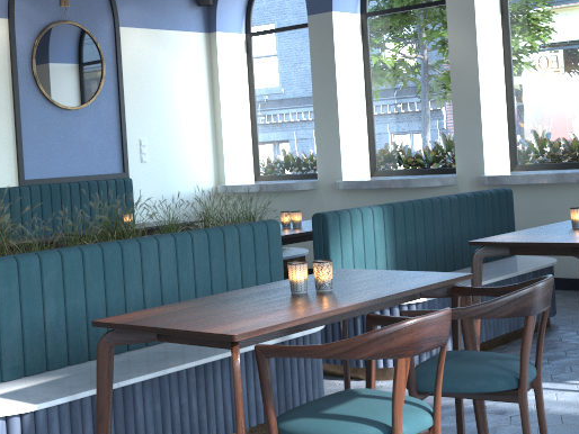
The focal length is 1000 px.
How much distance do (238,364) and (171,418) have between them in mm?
1196

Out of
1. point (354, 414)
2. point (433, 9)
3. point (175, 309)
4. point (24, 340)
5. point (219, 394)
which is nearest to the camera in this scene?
point (354, 414)

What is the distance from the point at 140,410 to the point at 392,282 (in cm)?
113

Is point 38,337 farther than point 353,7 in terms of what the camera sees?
No

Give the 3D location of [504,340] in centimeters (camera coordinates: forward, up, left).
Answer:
(641, -78, -136)

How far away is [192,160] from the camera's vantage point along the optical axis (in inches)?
423

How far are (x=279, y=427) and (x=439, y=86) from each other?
6974mm

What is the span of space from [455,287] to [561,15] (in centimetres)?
545

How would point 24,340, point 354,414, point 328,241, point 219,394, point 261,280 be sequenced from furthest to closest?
point 328,241 > point 261,280 > point 219,394 > point 24,340 > point 354,414

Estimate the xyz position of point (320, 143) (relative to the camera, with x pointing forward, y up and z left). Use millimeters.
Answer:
(10070, 747, -313)

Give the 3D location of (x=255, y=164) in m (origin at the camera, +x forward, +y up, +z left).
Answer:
(11.31, 0.60, 0.39)

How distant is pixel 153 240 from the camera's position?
4.65m

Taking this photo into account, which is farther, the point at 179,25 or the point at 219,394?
the point at 179,25

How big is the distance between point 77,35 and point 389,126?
10.6 feet

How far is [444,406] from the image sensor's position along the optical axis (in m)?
5.01

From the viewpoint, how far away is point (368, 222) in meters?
5.93

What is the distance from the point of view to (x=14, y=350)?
13.3 feet

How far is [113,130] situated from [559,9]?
4.41 meters

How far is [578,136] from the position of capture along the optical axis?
29.0 feet

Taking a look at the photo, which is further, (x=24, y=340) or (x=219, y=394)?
(x=219, y=394)

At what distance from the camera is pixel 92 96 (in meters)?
9.69

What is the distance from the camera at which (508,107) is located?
9.22m

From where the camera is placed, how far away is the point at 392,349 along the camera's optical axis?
2.96 meters
